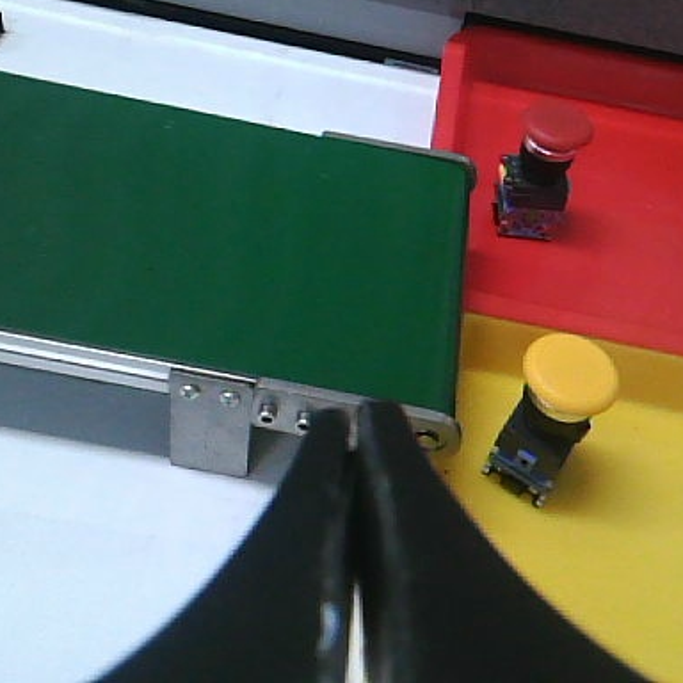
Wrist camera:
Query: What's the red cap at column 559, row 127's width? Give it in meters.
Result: 0.036 m
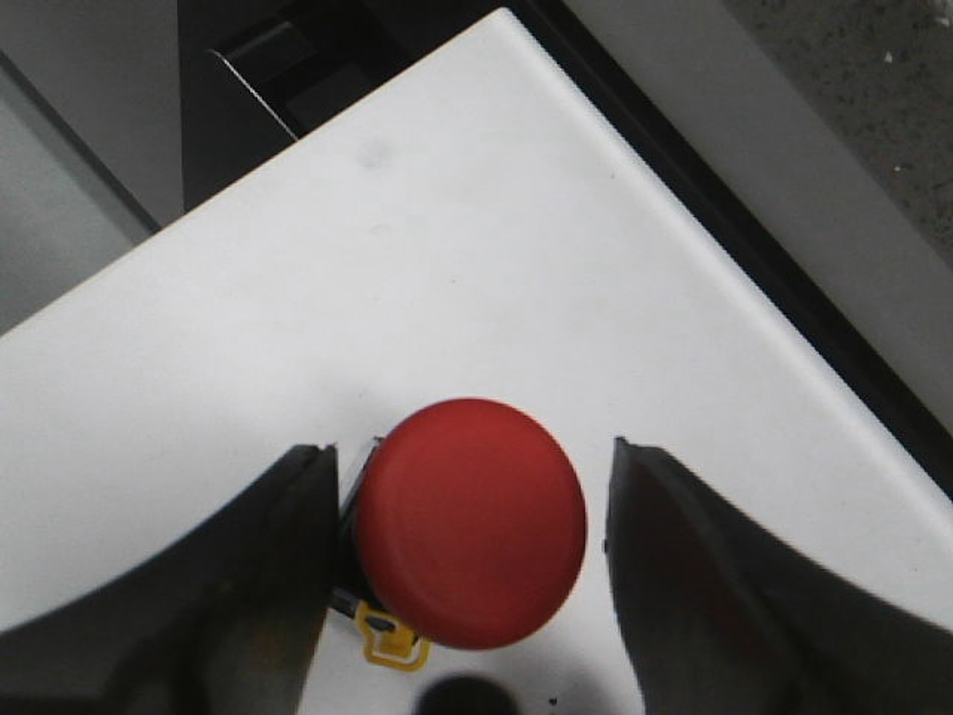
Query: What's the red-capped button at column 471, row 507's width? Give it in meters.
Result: 0.038 m
